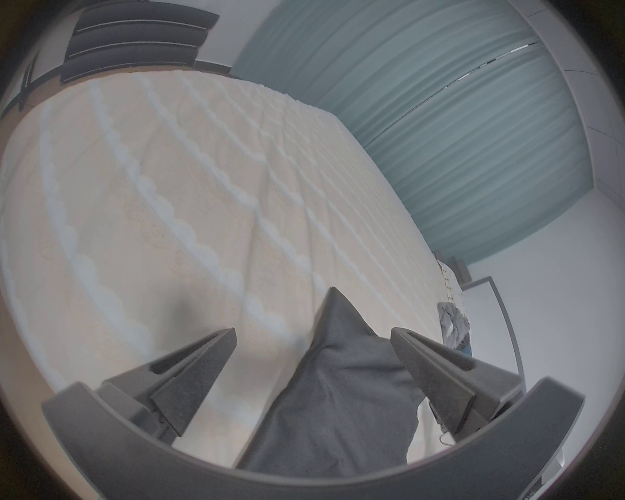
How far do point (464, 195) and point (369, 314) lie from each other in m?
1.660

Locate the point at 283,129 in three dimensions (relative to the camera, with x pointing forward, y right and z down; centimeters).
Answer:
(31.5, -6.1, -26.1)

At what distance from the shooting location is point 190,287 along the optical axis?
10.2 centimetres

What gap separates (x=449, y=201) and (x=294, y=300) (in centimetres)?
172.4

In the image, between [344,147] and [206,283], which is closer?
[206,283]

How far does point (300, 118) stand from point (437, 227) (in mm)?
1603

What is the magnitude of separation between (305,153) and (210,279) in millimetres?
317

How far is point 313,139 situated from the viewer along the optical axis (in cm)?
41.2

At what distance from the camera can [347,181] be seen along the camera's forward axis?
0.436 m

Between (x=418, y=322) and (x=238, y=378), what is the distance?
466mm

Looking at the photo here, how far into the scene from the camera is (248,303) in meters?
0.127

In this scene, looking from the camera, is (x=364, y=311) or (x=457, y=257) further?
(x=457, y=257)

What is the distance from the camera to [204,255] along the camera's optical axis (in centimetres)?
11.7

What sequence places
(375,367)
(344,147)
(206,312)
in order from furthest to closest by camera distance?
(344,147)
(375,367)
(206,312)

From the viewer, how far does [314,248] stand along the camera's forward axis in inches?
8.52

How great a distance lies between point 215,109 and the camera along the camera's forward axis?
0.188 metres

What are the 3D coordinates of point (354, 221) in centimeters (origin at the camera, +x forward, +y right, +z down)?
(34.2, 8.7, -5.9)

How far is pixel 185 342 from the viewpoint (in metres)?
0.085

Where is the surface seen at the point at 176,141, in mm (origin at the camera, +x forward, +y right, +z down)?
(129, -142, -114)

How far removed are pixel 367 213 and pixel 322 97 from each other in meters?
1.363

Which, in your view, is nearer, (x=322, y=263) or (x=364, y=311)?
(x=322, y=263)

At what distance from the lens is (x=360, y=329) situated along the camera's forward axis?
188 millimetres

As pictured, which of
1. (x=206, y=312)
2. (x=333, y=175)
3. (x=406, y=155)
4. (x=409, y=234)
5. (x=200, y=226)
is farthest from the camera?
(x=406, y=155)
